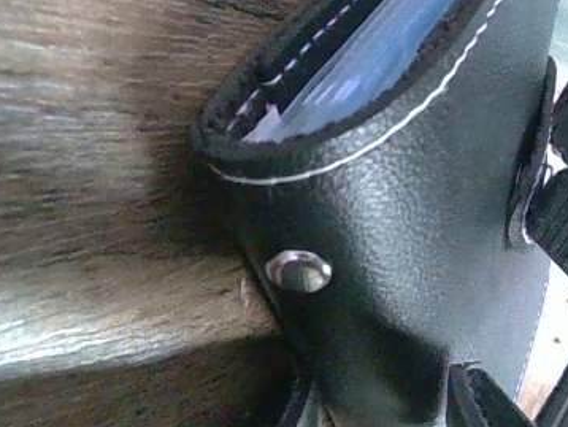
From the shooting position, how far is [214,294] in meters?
0.077

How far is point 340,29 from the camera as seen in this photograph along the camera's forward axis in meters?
0.071

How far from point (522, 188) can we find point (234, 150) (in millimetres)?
63

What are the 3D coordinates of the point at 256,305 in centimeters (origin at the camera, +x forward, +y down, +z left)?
(8.5, 1.2, 0.3)

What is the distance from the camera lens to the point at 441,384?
9.2 cm

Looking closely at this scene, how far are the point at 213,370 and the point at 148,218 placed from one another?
2.5 cm

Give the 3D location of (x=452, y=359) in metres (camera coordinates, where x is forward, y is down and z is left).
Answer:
(0.092, 0.022, -0.025)

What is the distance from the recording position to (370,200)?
0.201 ft

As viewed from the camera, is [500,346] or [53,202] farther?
[500,346]

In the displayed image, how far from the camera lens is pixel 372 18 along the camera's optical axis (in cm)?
7.2

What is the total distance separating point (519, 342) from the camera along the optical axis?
131mm

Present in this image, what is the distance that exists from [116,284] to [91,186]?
1.1 centimetres

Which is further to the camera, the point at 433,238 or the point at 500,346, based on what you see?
the point at 500,346

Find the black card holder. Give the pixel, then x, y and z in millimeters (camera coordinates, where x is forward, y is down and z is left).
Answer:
(405, 113), at (58, -10, -12)

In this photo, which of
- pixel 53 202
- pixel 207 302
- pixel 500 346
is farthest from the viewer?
pixel 500 346

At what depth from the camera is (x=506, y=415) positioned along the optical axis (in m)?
0.072

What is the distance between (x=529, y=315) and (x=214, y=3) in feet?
0.335

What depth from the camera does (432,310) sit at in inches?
3.13
